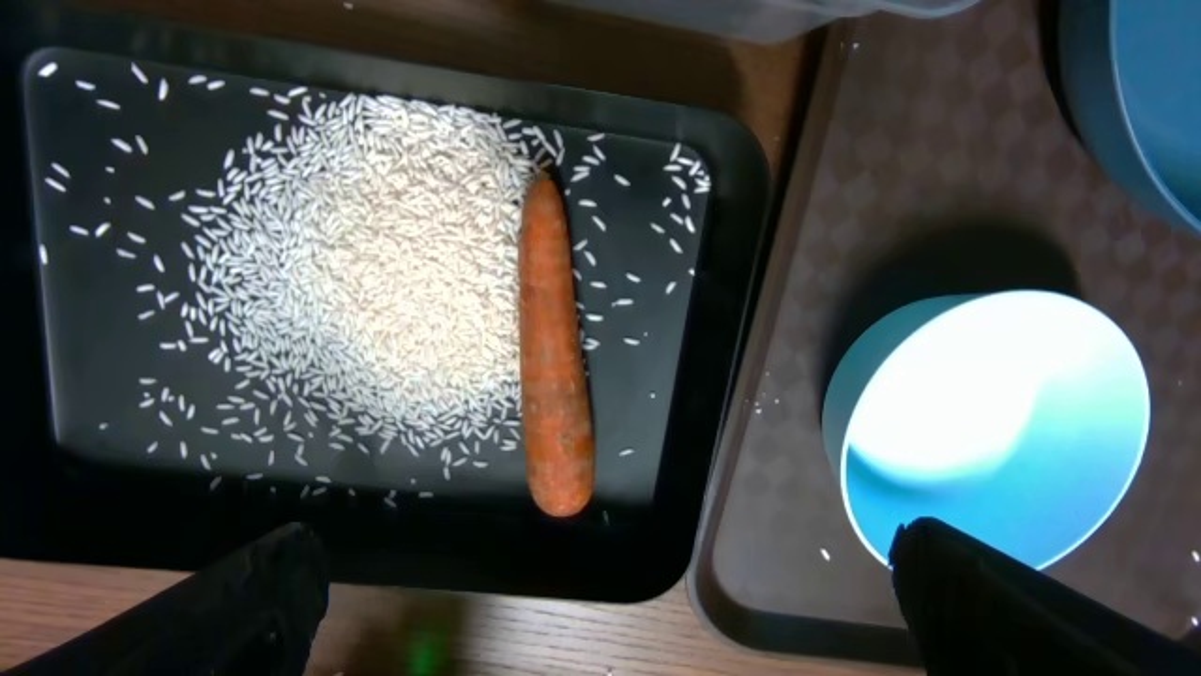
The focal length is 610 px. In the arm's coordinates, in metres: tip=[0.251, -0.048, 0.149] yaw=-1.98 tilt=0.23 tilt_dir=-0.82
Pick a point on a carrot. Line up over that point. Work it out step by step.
Carrot: at (556, 412)
Spot straight below the gripper: (568, 340)
Error right in the image ≈ -0.005 m
Error up in the image ≈ -0.027 m
Image right, in the arm's axes = (cos(yaw), sin(yaw)) = (cos(-1.98), sin(-1.98)) = (-0.398, -0.917)
Image up, in the arm's axes = (-sin(yaw), cos(yaw)) = (0.917, -0.398)
Move = error right × image right + error up × image up = -0.005 × (-0.398, -0.917) + (-0.027) × (0.917, -0.398) = (-0.023, 0.015) m
New position = tip + move = (0.251, -0.048) + (-0.023, 0.015) = (0.228, -0.033) m
Distance to move = √((-0.023)² + 0.015²) = 0.027 m
Lined up before moving (within 0.02 m)? 0.027 ≥ 0.02, so no
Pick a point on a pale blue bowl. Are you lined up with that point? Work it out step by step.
Pale blue bowl: at (999, 376)
Spot straight below the gripper: (568, 340)
Error right in the image ≈ 0.188 m
Error up in the image ≈ -0.021 m
Image right, in the arm's axes = (cos(yaw), sin(yaw)) = (cos(-1.98), sin(-1.98)) = (-0.398, -0.917)
Image up, in the arm's axes = (-sin(yaw), cos(yaw)) = (0.917, -0.398)
Move = error right × image right + error up × image up = 0.188 × (-0.398, -0.917) + (-0.021) × (0.917, -0.398) = (-0.094, -0.164) m
New position = tip + move = (0.251, -0.048) + (-0.094, -0.164) = (0.157, -0.212) m
Distance to move = √((-0.094)² + (-0.164)²) = 0.189 m
Lined up (within 0.02 m)? 0.189 ≥ 0.02, so no
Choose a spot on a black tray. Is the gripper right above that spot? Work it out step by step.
Black tray: at (94, 509)
Spot straight below the gripper: (568, 340)
Error right in the image ≈ -0.189 m
Error up in the image ≈ -0.072 m
Image right, in the arm's axes = (cos(yaw), sin(yaw)) = (cos(-1.98), sin(-1.98)) = (-0.398, -0.917)
Image up, in the arm's axes = (-sin(yaw), cos(yaw)) = (0.917, -0.398)
Move = error right × image right + error up × image up = -0.189 × (-0.398, -0.917) + (-0.072) × (0.917, -0.398) = (0.009, 0.202) m
New position = tip + move = (0.251, -0.048) + (0.009, 0.202) = (0.260, 0.154) m
Distance to move = √(0.009² + 0.202²) = 0.202 m
Lined up (within 0.02 m)? 0.202 ≥ 0.02, so no
